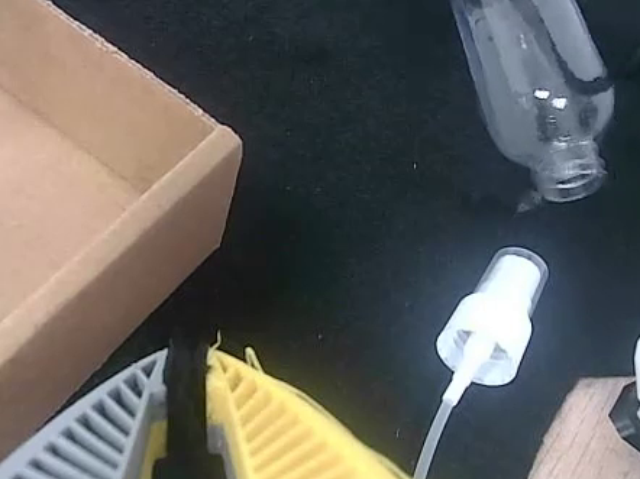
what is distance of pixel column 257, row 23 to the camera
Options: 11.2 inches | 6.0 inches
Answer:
11.2 inches
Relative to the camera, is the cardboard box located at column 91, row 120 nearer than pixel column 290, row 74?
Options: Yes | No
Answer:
Yes
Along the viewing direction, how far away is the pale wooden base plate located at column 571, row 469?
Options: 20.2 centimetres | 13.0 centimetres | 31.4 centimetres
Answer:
20.2 centimetres
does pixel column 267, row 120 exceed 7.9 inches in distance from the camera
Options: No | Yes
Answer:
Yes
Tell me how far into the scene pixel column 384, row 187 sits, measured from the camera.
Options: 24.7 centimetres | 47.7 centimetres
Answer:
24.7 centimetres
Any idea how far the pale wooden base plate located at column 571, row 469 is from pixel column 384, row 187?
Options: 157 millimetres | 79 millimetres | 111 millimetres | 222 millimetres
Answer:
111 millimetres
